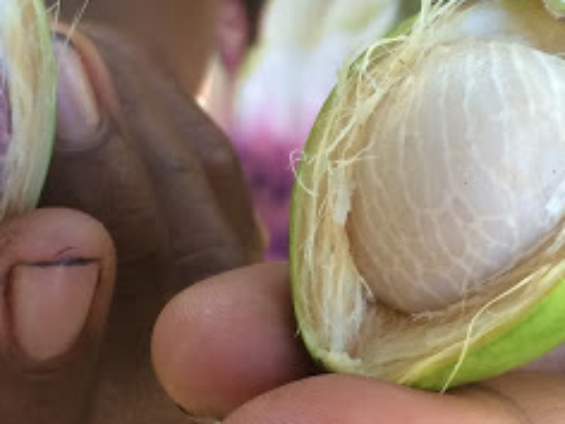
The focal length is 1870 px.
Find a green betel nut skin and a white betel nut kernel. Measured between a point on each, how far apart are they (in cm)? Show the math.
Green betel nut skin: pixel (487, 173), depth ≈ 17.6 cm
White betel nut kernel: pixel (470, 168), depth ≈ 17.6 cm
Gap in the image plane ≈ 0.2 cm
Depth gap = 17.6 − 17.6 = 0.0 cm
Straight-line distance = √(gap in the image plane² + depth gap²) = √(0.2² + 0.0²) = 0.2 cm
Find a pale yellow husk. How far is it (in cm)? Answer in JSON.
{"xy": [22, 32], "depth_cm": 18.5}
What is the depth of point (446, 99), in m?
0.177
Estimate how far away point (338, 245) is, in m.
0.179
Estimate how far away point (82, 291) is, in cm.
17.3
